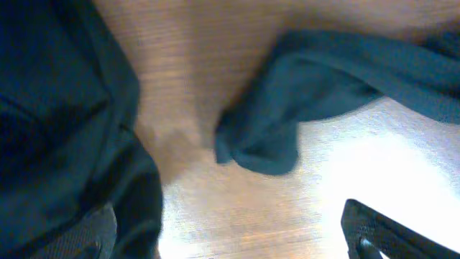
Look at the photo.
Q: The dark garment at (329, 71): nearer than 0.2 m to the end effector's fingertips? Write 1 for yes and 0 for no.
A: 1
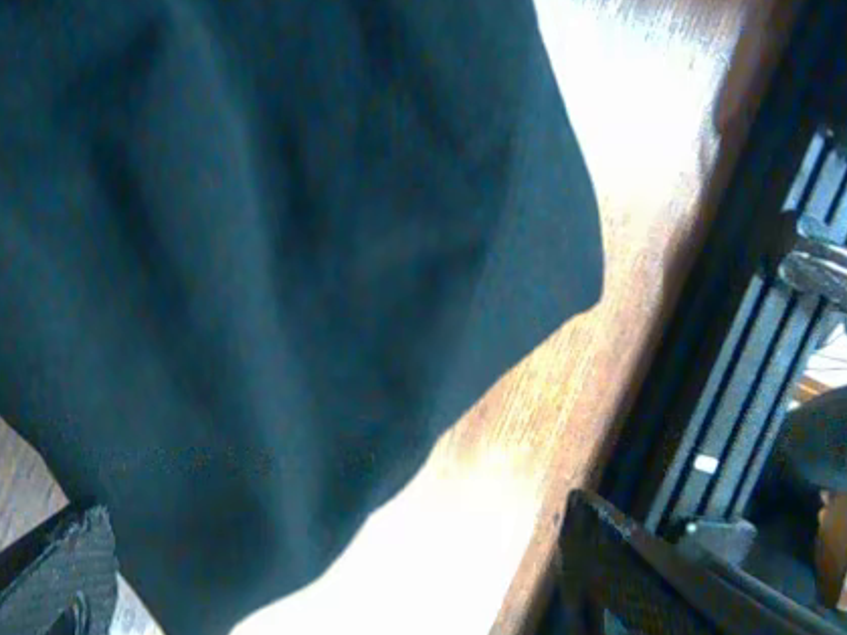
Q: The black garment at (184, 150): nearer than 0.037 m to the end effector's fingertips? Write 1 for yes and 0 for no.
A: 0
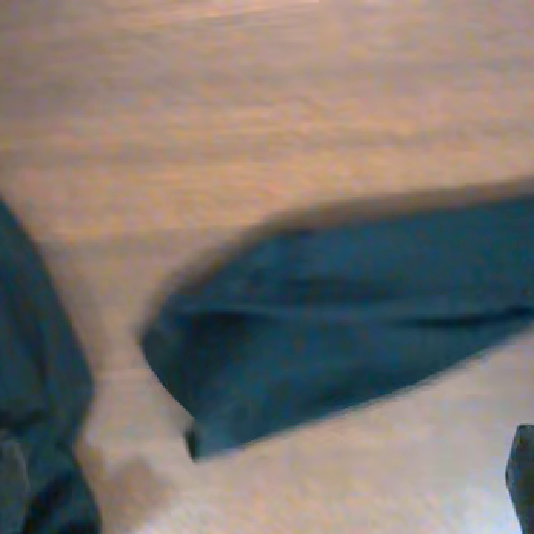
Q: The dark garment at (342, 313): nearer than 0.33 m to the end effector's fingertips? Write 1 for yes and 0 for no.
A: 1
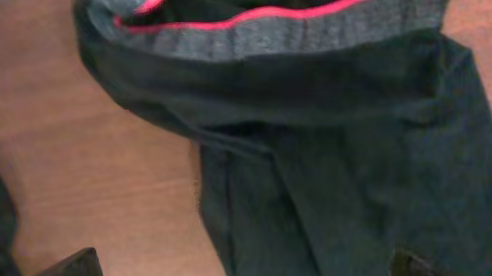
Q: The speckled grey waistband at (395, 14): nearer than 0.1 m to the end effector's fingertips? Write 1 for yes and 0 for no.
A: 0
